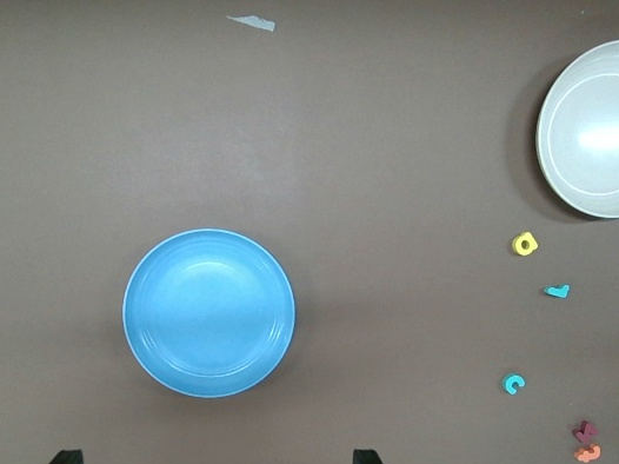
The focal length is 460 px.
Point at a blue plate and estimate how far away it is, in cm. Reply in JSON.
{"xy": [210, 312], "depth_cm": 54.4}
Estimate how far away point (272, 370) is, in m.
0.563
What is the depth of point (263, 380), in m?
0.565
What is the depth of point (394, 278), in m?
0.555
